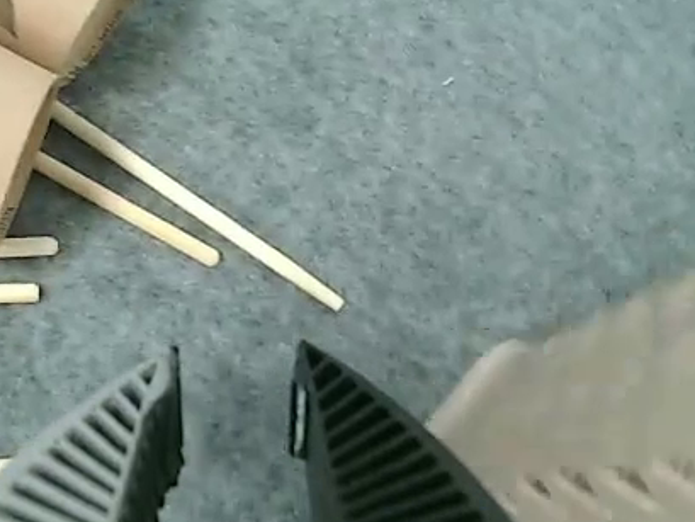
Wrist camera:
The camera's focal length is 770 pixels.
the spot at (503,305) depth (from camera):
24.1 centimetres
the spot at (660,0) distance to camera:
28.7 centimetres
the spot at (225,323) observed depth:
20.5 centimetres
